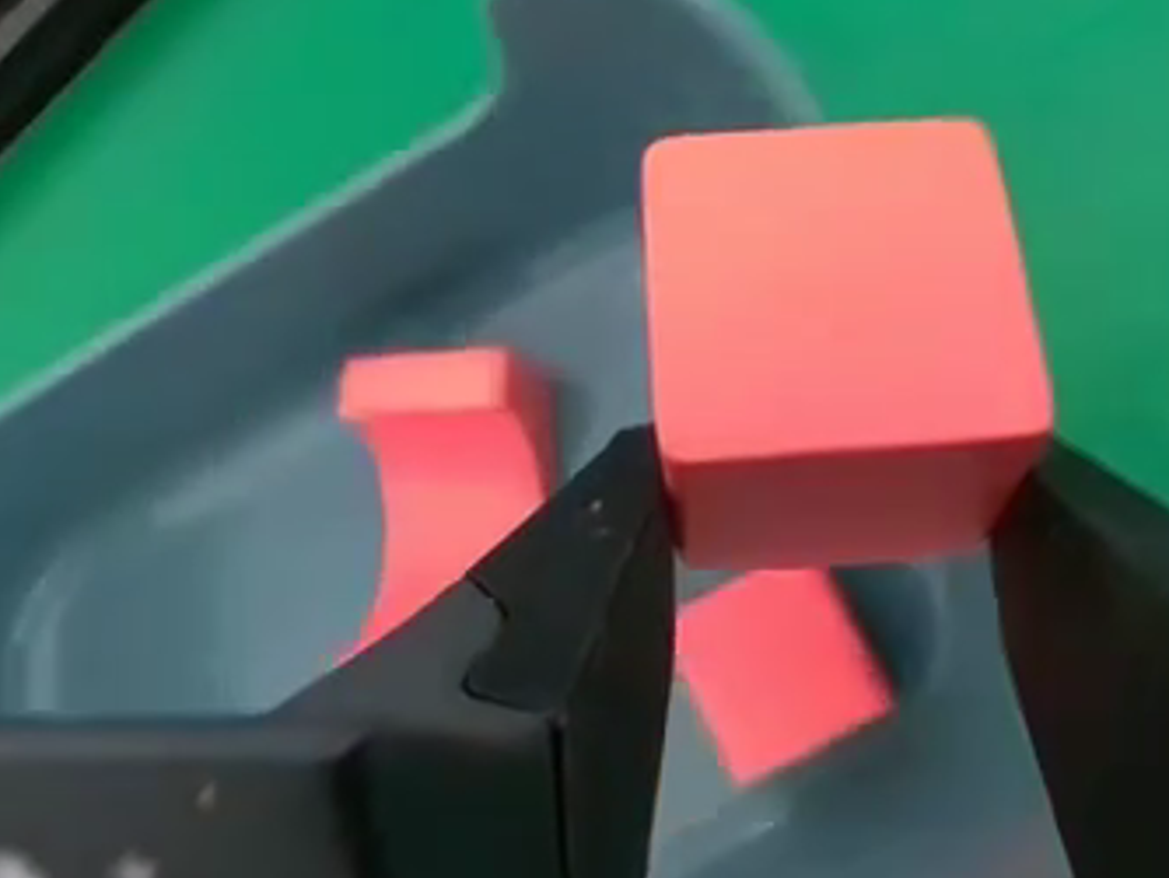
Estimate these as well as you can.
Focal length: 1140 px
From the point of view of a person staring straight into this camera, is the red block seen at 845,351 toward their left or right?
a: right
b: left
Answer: b
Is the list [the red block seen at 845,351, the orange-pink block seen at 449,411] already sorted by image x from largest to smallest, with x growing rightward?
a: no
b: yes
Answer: b
